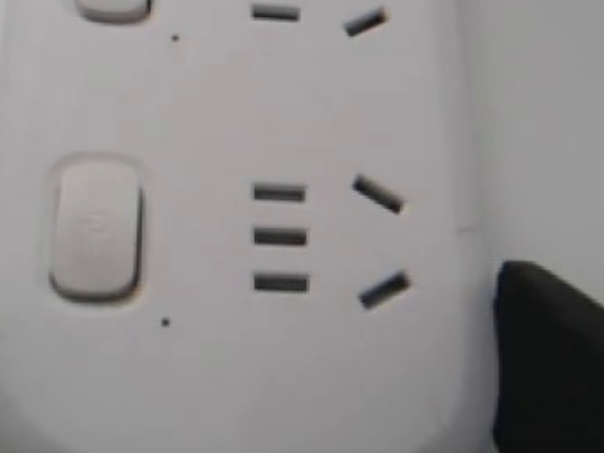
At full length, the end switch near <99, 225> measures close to 0.7 in.
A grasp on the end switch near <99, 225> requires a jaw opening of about 0.4 in.
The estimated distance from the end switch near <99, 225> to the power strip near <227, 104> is 1.0 in.
